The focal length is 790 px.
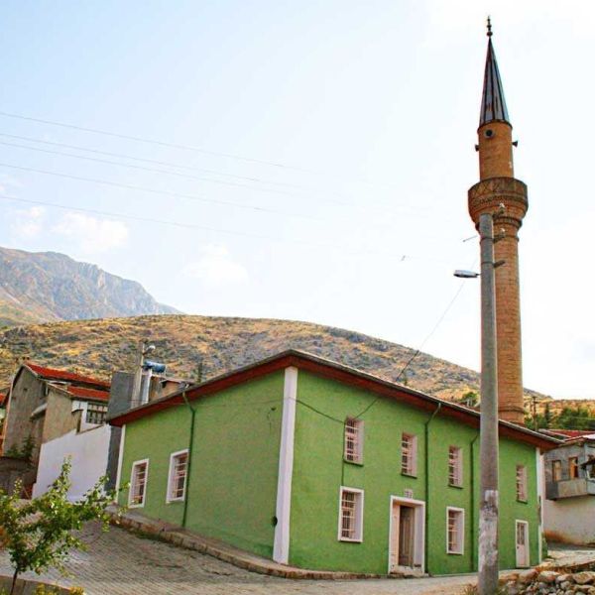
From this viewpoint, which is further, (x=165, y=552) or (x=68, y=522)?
(x=165, y=552)

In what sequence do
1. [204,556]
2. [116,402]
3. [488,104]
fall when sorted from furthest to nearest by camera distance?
[488,104] → [116,402] → [204,556]

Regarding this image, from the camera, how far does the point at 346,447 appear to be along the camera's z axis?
747 inches

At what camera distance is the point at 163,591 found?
13.4 meters

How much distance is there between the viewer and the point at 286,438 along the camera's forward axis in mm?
17328

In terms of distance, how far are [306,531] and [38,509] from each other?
7678mm

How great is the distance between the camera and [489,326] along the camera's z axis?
1325cm

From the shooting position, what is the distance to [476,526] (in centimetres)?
2205

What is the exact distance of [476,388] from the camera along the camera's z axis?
79.5 metres

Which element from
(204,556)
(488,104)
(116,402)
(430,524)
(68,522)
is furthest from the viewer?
(488,104)

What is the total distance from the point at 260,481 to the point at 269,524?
107 centimetres

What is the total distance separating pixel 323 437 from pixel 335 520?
1.85 m

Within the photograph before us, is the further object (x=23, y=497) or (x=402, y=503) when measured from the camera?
(x=23, y=497)

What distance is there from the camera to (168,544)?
18.9 meters

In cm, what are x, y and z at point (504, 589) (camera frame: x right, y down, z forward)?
(321, 453, 1230)

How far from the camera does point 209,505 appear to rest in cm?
1934

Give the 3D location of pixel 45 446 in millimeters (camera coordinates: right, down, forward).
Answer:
(-10402, 6151, 32688)

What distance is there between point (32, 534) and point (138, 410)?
11360mm

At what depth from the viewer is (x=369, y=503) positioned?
62.0 ft

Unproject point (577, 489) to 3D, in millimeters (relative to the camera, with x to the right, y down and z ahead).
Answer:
(14328, 9814, 40562)

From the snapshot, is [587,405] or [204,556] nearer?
[204,556]

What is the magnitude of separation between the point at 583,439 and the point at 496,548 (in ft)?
101

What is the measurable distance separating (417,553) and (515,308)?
15.4m
